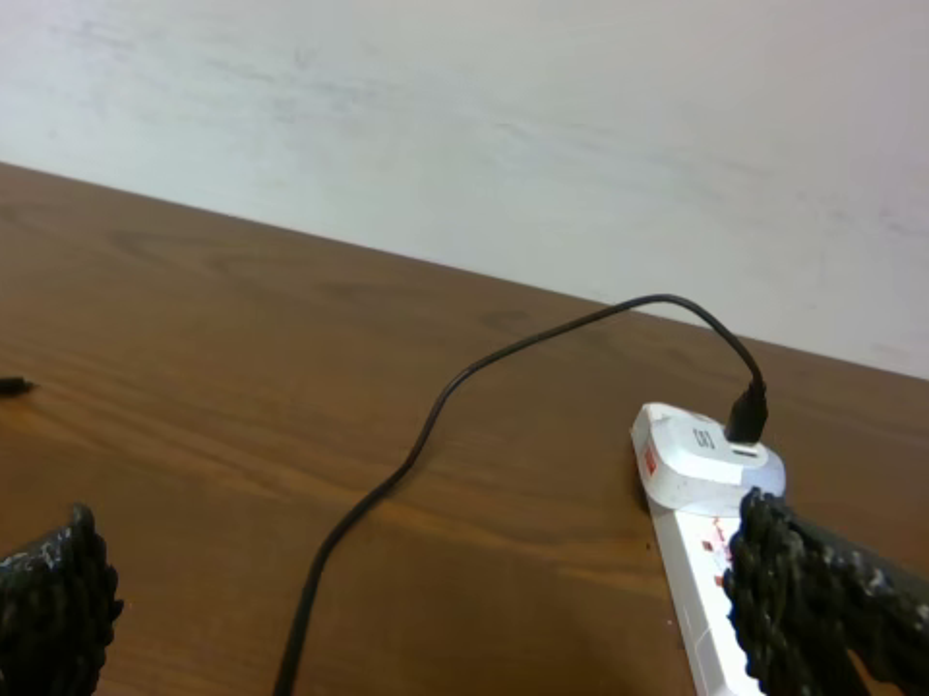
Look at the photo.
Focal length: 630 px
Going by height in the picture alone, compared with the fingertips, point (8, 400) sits higher.
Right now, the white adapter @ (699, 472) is 26.9 cm from the gripper tips.
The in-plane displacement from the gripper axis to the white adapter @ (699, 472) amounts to 14.7 cm to the right and 12.0 cm down.
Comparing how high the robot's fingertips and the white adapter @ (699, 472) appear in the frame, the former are lower.
